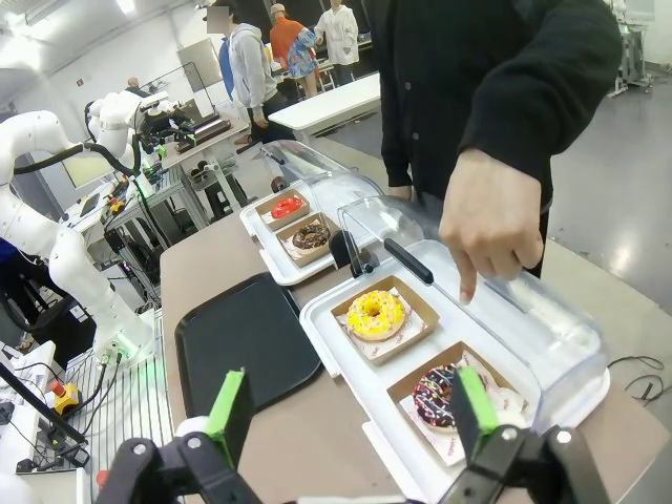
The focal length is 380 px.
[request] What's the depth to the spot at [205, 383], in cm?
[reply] 66.8 cm
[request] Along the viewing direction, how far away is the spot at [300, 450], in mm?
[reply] 484 mm
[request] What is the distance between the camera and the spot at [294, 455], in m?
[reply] 0.480 m
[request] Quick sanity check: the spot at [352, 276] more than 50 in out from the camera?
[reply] no
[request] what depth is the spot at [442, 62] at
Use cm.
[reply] 48.8 cm
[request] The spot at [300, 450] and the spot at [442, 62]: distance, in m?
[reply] 0.586 m
